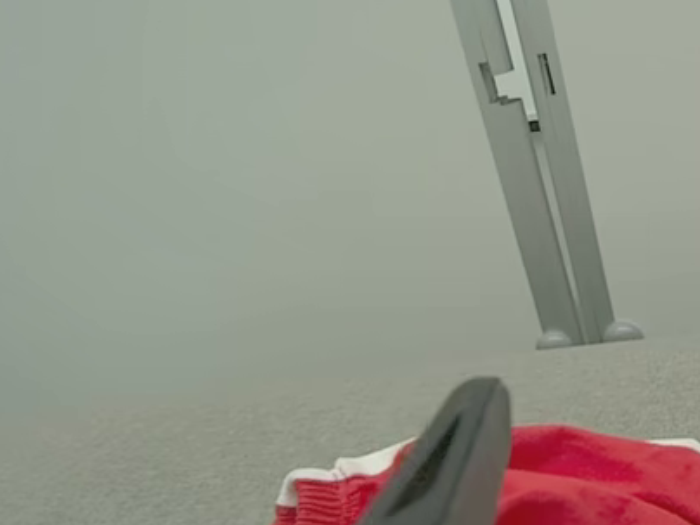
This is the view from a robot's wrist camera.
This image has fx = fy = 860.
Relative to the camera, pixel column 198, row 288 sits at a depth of 38.5 in.
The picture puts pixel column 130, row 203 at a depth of 38.1 in.
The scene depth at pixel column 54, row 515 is 19.5 in.
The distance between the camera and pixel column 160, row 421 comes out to 23.1 in.
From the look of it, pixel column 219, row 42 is 33.9 in from the camera.
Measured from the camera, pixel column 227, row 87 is 34.5 in away.
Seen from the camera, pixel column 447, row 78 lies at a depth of 31.0 in.
